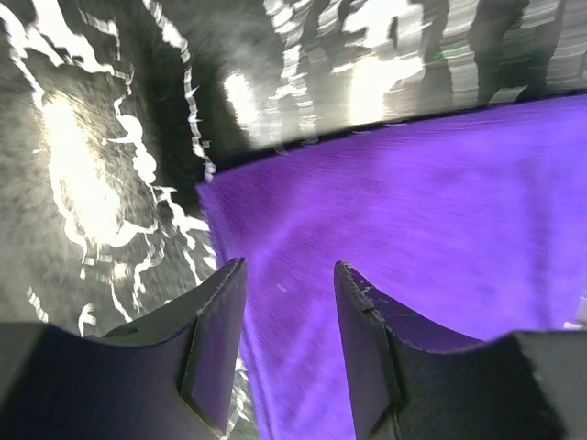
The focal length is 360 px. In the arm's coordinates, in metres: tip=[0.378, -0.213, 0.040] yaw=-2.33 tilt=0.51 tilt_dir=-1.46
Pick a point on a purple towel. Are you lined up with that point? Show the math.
Purple towel: pixel (457, 211)
Spot straight below the gripper: (264, 227)
Gap right in the image ≈ 0.123 m
Gap up in the image ≈ -0.009 m, after correcting for the viewing angle (in raw pixels, the point is above the landing spot)
Image right, in the arm's axes = (cos(yaw), sin(yaw)) = (cos(-2.33), sin(-2.33)) = (-0.688, -0.725)
Image up, in the arm's axes = (-sin(yaw), cos(yaw)) = (0.725, -0.688)
Move = gap right × image right + gap up × image up = 0.123 × (-0.688, -0.725) + (-0.009) × (0.725, -0.688) = (-0.091, -0.083) m
Goal = tip + move = (0.378, -0.213) + (-0.091, -0.083) = (0.287, -0.296) m
Length of the move = √((-0.091)² + (-0.083)²) = 0.123 m
Lined up (within 0.02 m)? 0.123 ≥ 0.02, so no
